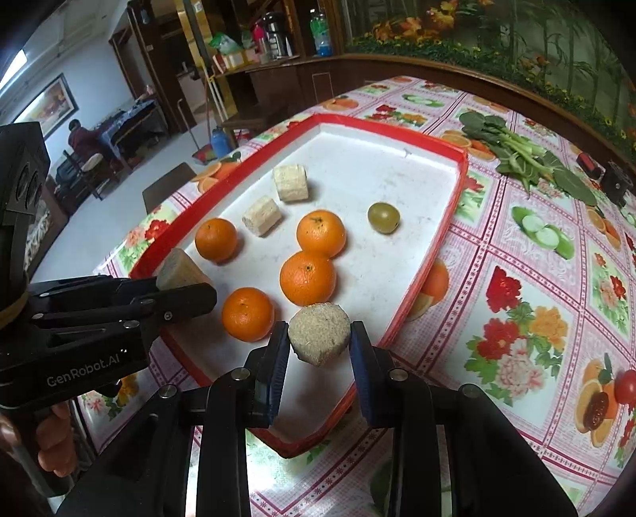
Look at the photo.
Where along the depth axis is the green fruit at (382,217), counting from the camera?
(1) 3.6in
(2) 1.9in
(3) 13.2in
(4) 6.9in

4

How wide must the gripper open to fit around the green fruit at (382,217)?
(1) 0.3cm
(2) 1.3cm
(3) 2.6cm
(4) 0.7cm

3

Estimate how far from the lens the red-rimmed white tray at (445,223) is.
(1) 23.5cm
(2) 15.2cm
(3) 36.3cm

2

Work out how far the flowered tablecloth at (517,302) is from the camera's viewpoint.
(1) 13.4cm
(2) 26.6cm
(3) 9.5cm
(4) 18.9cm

1

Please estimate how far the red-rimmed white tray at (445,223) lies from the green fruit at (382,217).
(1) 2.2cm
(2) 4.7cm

2

